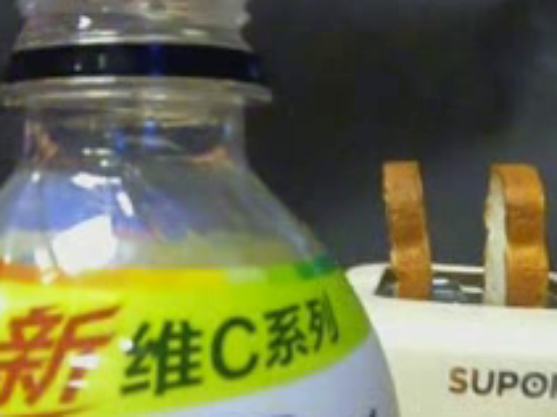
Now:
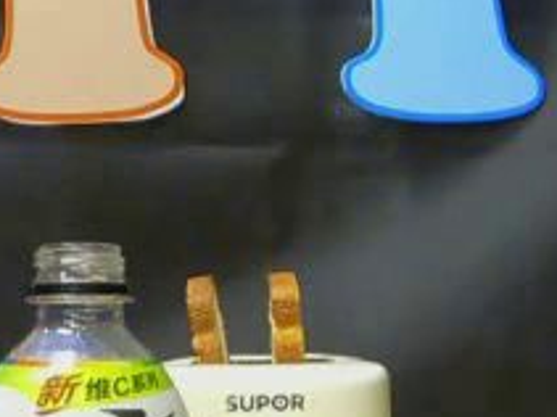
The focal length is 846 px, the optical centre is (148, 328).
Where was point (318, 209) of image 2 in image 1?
[546, 81]
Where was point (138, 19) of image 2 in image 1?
out of view
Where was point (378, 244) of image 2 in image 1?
out of view
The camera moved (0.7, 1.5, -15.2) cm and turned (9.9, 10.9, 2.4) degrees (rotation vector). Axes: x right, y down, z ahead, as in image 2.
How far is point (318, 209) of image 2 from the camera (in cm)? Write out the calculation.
Match in image 1: (546, 81)
Lens distortion: too large to triangulate
Depth ~ 66.9 cm
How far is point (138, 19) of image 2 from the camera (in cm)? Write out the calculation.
Match in image 1: out of view, so can't triangulate
Depth ~ 63.7 cm
